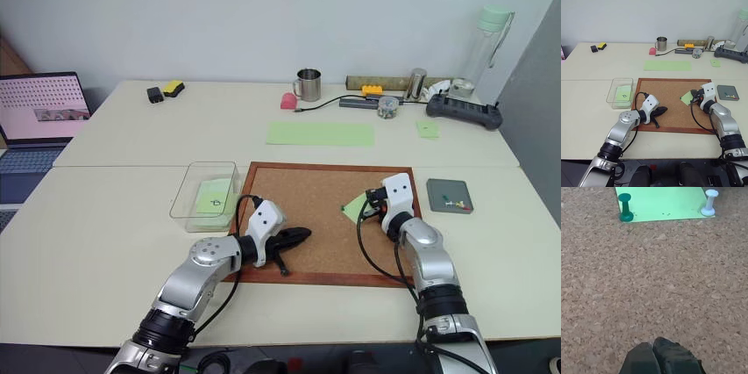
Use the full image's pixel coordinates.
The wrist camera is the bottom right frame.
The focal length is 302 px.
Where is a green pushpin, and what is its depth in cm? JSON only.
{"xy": [626, 207], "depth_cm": 15.4}
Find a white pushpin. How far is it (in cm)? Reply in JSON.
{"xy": [710, 203], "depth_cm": 16.1}
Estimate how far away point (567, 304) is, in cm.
12.1
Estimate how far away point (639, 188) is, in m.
0.18
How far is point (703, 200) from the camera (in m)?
0.17
